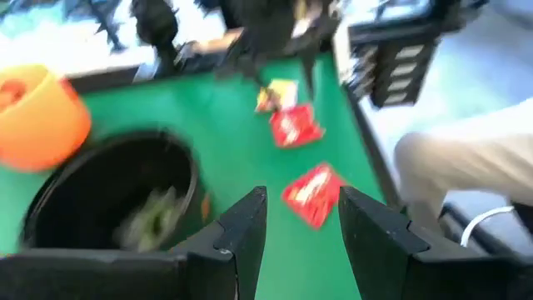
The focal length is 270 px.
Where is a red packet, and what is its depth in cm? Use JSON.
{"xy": [310, 196], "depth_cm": 36.4}
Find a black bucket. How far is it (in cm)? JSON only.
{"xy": [97, 190], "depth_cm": 33.0}
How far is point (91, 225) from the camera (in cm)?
32.3
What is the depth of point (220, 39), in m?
0.679
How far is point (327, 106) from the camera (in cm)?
48.4
